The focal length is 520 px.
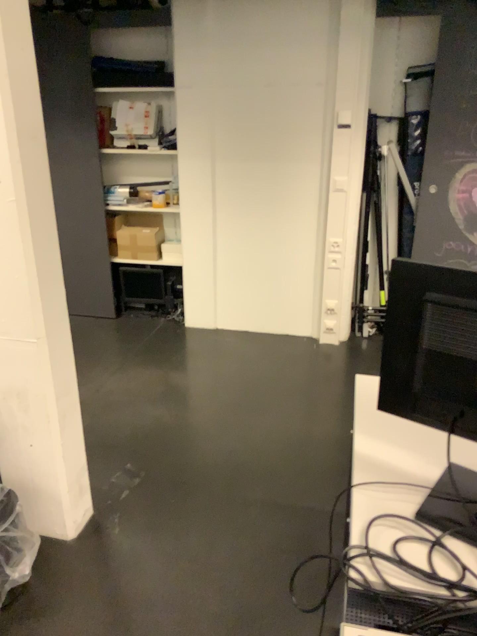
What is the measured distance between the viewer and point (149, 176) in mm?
3965

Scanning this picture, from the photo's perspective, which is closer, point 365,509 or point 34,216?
point 365,509

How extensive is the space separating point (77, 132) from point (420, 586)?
3.59m

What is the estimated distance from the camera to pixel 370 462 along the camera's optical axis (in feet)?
4.03

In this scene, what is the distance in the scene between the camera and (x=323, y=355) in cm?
353

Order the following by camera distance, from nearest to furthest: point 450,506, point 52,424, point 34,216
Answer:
point 450,506
point 34,216
point 52,424

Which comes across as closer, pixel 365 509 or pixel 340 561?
pixel 365 509

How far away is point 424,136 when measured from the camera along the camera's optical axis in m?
3.25

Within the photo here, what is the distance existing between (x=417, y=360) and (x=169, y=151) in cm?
313

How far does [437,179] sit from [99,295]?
8.42 ft

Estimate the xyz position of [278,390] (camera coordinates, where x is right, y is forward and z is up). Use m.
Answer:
(0.24, 3.06, -0.46)

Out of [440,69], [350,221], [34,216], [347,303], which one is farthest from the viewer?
[347,303]

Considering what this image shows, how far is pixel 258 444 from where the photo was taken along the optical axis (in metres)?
2.55

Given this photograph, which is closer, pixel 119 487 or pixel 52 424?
pixel 52 424

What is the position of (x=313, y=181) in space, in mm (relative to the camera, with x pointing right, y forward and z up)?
(490, 3396, 840)

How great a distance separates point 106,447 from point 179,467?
15.4 inches

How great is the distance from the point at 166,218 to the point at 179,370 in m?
1.32

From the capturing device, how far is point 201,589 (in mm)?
1762

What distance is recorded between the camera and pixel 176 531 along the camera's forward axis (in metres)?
2.01

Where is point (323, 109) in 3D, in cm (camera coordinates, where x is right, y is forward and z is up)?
(52, 321, 124)

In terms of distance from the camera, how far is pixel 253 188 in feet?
11.5

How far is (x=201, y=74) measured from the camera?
3.33m

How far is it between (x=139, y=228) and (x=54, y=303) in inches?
92.7
